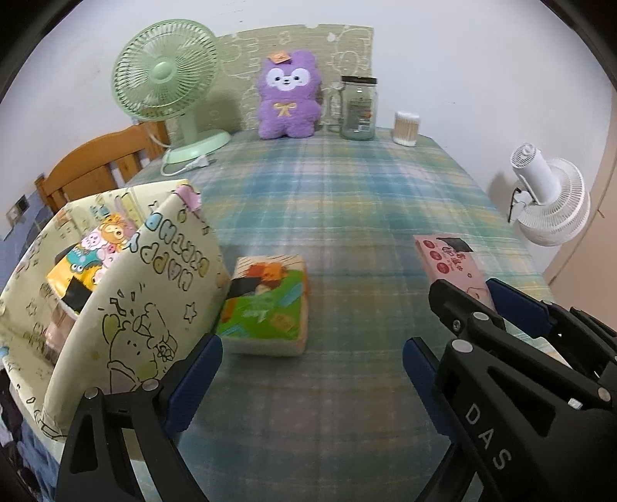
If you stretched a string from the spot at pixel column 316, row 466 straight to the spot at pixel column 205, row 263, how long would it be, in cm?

14.0 cm

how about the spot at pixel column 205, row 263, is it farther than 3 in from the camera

Yes

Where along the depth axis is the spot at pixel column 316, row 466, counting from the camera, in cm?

10.1 cm

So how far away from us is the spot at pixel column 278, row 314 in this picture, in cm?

14.1 cm

